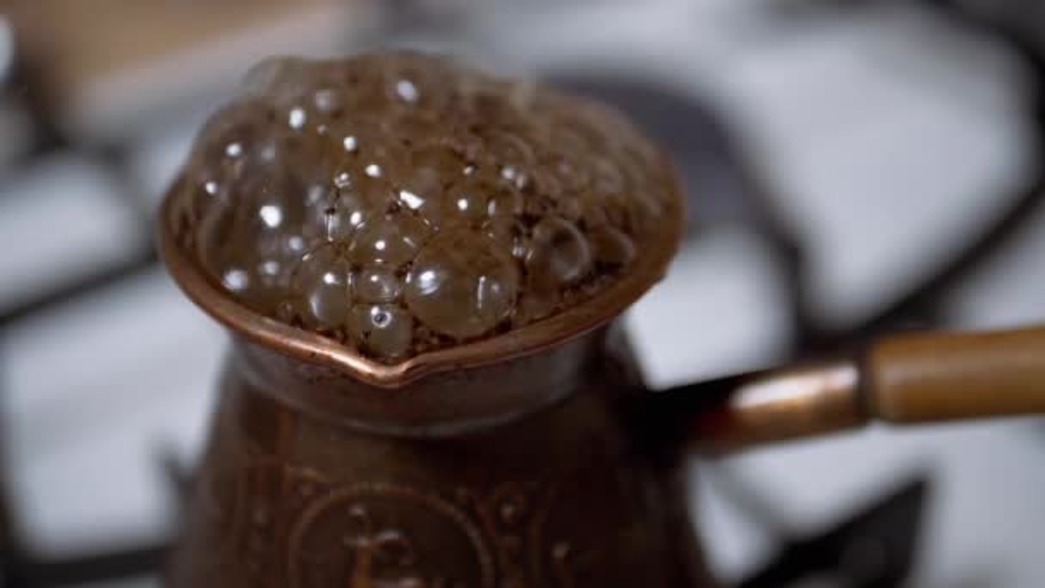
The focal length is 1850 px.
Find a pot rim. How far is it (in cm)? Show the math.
Location: (432, 360)
Opposite edges: (195, 303), (664, 272)
Size in pixels = √((664 − 195)² + (303 − 272)²) = 470 px
Real size ≈ 6.6 cm
Depth = focal length × real size / size in pixels = 1850 × 6.6 / 470 = 26.0 cm
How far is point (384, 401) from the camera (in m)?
0.267
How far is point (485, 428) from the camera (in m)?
0.273
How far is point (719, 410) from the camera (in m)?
0.290
